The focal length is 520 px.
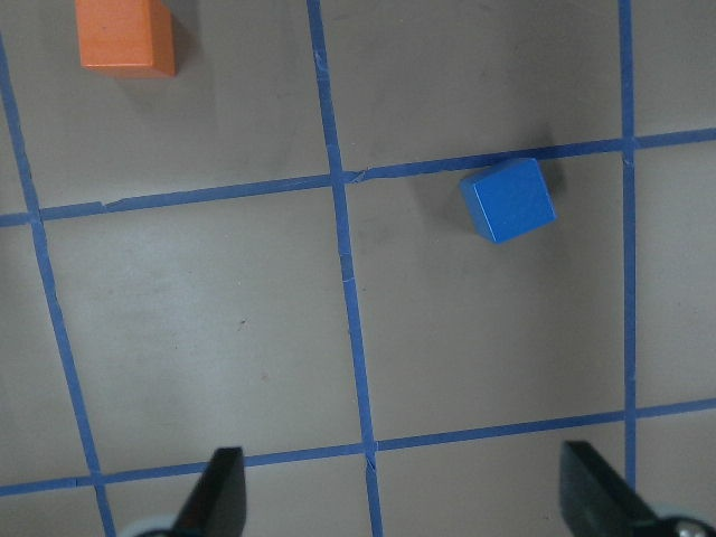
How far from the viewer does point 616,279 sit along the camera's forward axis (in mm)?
443

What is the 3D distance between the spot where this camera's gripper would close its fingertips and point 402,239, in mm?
284

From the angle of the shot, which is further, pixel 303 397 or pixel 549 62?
pixel 303 397

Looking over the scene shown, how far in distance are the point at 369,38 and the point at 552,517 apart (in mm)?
455

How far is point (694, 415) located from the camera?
471mm

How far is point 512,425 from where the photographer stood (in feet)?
1.536

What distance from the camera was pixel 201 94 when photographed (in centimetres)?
40.4

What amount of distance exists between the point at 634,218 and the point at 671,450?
22.2 centimetres

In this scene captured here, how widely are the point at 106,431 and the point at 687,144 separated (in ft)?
1.800

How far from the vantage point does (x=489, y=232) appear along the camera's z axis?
0.388 metres

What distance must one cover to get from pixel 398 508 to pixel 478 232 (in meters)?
0.265

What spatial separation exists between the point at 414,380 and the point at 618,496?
0.346 m

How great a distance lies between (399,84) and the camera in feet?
1.333

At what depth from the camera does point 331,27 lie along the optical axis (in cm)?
39.7

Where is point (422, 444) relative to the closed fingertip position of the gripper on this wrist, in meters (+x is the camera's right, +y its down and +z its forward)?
(0.044, 0.101, 0.309)

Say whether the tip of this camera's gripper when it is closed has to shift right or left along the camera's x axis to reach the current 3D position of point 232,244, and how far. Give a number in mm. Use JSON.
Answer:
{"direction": "left", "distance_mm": 117}

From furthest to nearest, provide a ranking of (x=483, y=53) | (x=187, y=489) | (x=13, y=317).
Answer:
1. (x=187, y=489)
2. (x=13, y=317)
3. (x=483, y=53)

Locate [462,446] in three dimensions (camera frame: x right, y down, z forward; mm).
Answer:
(93, 162, 471)

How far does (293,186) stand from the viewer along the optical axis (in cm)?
42.0

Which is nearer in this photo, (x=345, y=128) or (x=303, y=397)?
(x=345, y=128)

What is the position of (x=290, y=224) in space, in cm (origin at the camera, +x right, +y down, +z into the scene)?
(-5.7, -3.6, 42.6)

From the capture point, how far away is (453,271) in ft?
1.437

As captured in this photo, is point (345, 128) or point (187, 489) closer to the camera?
point (345, 128)

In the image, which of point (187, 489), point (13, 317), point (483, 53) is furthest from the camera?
point (187, 489)

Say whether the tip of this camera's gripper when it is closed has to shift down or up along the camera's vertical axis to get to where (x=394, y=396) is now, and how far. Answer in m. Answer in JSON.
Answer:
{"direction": "down", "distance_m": 0.055}

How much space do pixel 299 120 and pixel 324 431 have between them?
268 millimetres

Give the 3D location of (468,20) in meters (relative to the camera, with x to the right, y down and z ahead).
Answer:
(0.083, -0.190, 0.398)
